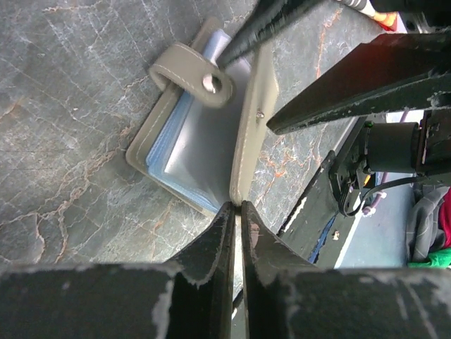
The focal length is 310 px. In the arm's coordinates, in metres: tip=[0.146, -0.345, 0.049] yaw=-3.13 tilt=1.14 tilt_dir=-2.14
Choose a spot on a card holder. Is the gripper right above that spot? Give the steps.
Card holder: pixel (194, 148)
Spot straight below the gripper: (184, 202)
Error right in the image ≈ 0.001 m
Error up in the image ≈ 0.030 m
Image right, in the arm's axes = (cos(yaw), sin(yaw)) = (cos(-3.13), sin(-3.13)) = (-1.000, -0.012)
Image up, in the arm's axes = (-sin(yaw), cos(yaw)) = (0.012, -1.000)
Move = error right * image right + error up * image up = 0.001 * (-1.000, -0.012) + 0.030 * (0.012, -1.000) = (-0.001, -0.030) m
Goal = tip + move = (0.146, -0.345) + (-0.001, -0.030) = (0.145, -0.375) m
Distance to move = sqrt((-0.001)^2 + (-0.030)^2) = 0.030 m
Lined up (within 0.02 m)? 0.030 >= 0.02, so no
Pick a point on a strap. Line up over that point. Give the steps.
Strap: pixel (181, 67)
Spot straight below the gripper: (184, 202)
Error right in the image ≈ -0.015 m
Error up in the image ≈ 0.069 m
Image right, in the arm's axes = (cos(yaw), sin(yaw)) = (cos(-3.13), sin(-3.13)) = (-1.000, -0.012)
Image up, in the arm's axes = (-sin(yaw), cos(yaw)) = (0.012, -1.000)
Move = error right * image right + error up * image up = -0.015 * (-1.000, -0.012) + 0.069 * (0.012, -1.000) = (0.016, -0.069) m
Goal = tip + move = (0.146, -0.345) + (0.016, -0.069) = (0.162, -0.414) m
Distance to move = sqrt(0.016^2 + (-0.069)^2) = 0.071 m
Lined up to begin with (within 0.02 m)? 0.071 >= 0.02, so no
